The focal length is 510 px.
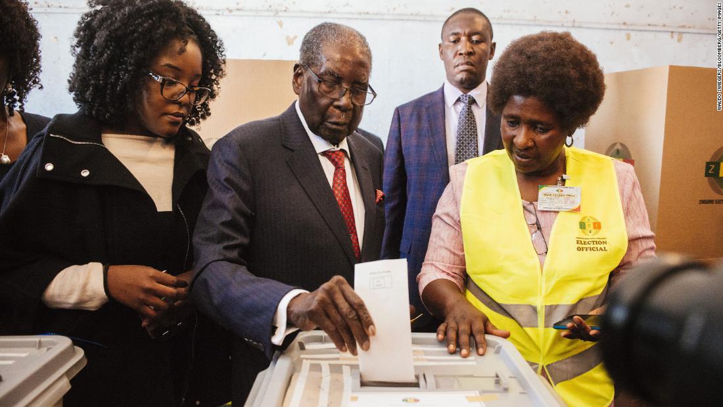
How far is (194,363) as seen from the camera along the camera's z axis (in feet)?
4.80

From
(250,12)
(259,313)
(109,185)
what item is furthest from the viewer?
(250,12)

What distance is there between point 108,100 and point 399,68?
225cm

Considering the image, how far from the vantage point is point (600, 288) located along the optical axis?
48.5 inches

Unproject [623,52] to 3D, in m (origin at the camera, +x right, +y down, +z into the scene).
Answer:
(1.72, -1.00, 3.39)

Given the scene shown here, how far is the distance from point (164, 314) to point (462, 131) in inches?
60.3

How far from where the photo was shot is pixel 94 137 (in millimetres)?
1312

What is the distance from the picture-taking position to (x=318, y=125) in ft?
4.49

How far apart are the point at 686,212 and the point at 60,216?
7.81 feet

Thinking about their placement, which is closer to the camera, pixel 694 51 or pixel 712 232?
pixel 712 232

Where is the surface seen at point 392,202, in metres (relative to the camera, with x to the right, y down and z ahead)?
(0.14, 0.00, 2.40)

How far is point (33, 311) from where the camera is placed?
46.1 inches

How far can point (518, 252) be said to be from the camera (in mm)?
1242

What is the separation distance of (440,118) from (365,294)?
158cm

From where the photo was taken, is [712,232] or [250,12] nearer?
[712,232]

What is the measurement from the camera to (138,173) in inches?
53.3

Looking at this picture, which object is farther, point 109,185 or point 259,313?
point 109,185

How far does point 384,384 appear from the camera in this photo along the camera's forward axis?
91 centimetres

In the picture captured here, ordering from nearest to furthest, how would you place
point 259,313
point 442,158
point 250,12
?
point 259,313
point 442,158
point 250,12

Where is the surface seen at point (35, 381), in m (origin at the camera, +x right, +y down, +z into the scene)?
(-0.56, 0.30, 0.88)

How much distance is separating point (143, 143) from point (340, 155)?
1.76 ft

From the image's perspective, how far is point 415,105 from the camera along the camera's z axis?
2.42 meters

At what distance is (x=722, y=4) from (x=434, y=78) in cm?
194
